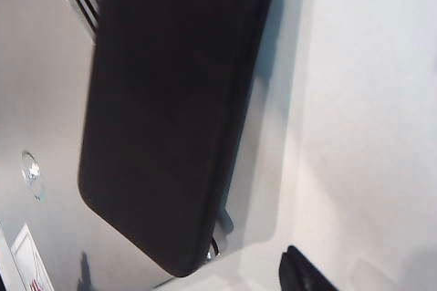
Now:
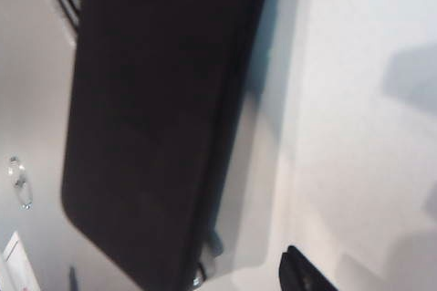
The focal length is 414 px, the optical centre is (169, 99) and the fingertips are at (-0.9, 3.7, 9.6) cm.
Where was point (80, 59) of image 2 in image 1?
[100, 52]
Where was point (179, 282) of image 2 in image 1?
[194, 252]
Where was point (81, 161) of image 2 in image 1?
[99, 146]
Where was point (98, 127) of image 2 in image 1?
[116, 113]
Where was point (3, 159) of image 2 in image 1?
[15, 154]
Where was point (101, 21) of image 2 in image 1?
[121, 17]
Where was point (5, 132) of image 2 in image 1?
[18, 128]
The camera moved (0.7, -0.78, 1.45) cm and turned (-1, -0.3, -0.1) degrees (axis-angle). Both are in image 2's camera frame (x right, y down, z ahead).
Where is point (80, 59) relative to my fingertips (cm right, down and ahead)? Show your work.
Match in image 1: (100, 52)
Lens distortion: small
With the camera's turn undone = (100, 52) rotated by (1, 0.3, 0.1) degrees = (102, 45)
Parallax in x = 102 - 80 = 22 px
Pixels from centre = 102 - 169 = -67 px
Depth = (focal length · move right - pixels from centre · move ahead) / parallax = (414 · 0.7 - (-67) · 1.45) / 22 = (289.8 - (-97.15)) / 22 = 386.95 / 22 = 17.6 cm
Right of the camera = (x - centre x) · depth / focal length = (80 - 169) · 17.6 / 414 = -3.8 cm
Down from the camera = (y - centre y) · depth / focal length = (59 - 99) · 17.6 / 414 = -1.7 cm
Offset = (right, down, depth) - fingertips = (-3.8, -1.7, 17.6) - (-0.9, 3.7, 9.6) = (-2.9, -5.4, 8.0) cm
If I closed now, would that point be between the fingertips? no
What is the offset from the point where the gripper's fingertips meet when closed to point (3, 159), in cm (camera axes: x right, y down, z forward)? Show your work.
Match in image 1: (15, 154)
Lens distortion: small
With the camera's turn undone = (15, 154) rotated by (1, 0.3, 0.1) degrees = (18, 146)
Parallax in x = 18 - 3 = 15 px
Pixels from centre = 18 - 169 = -151 px
Depth = (focal length · move right - pixels from centre · move ahead) / parallax = (414 · 0.7 - (-151) · 1.45) / 15 = (289.8 - (-218.95)) / 15 = 508.75 / 15 = 33.9 cm
Right of the camera = (x - centre x) · depth / focal length = (3 - 169) · 33.9 / 414 = -13.6 cm
Down from the camera = (y - centre y) · depth / focal length = (159 - 99) · 33.9 / 414 = 4.9 cm
Offset = (right, down, depth) - fingertips = (-13.6, 4.9, 33.9) - (-0.9, 3.7, 9.6) = (-12.7, 1.2, 24.3) cm
If I closed now, would that point be between the fingertips? no
